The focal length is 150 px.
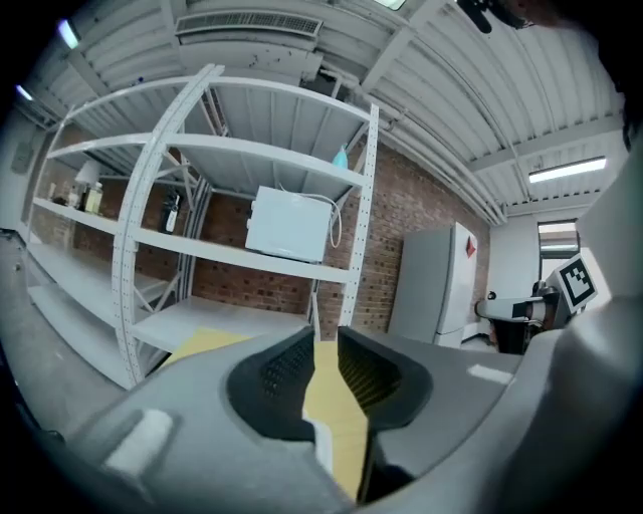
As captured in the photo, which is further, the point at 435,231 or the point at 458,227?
the point at 435,231

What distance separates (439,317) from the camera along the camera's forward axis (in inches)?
35.61

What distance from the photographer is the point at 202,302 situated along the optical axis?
2.777ft

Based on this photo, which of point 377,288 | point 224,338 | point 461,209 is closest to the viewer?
point 224,338

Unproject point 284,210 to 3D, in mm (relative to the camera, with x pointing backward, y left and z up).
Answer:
(-533, 138, 156)

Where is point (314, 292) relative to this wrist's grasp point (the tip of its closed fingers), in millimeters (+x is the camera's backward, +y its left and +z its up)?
(-991, 65, -242)

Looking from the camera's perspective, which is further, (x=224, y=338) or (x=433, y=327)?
(x=433, y=327)

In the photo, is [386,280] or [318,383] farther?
[386,280]

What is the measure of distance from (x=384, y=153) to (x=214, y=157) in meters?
1.635

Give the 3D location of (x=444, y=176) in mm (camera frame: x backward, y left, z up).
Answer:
(-1548, -1604, 1014)

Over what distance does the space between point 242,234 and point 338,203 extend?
71.6 cm

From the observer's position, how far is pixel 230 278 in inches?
39.94

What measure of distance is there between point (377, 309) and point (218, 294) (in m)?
1.392

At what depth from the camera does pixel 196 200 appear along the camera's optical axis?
0.857 metres

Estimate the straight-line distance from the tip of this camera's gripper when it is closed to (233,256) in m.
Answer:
0.467

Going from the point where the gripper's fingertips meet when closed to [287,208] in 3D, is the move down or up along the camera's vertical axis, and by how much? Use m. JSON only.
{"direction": "up", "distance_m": 0.218}

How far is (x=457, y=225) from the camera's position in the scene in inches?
35.84

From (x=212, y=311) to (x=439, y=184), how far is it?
113.42 inches

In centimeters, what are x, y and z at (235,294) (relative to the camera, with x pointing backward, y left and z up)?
(-102.3, 65.3, -31.4)

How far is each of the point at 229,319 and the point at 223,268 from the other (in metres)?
0.407

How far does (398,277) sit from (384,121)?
1567 mm

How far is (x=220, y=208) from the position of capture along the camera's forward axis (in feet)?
3.211

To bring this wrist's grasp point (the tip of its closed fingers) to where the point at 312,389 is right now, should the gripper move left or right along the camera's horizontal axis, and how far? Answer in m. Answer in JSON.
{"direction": "left", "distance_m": 0.033}

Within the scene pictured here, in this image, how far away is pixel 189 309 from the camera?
0.701 metres

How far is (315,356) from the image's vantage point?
442mm

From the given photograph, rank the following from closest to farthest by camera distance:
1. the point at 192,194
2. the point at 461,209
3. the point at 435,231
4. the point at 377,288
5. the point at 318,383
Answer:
the point at 318,383
the point at 192,194
the point at 435,231
the point at 377,288
the point at 461,209

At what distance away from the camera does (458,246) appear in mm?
907
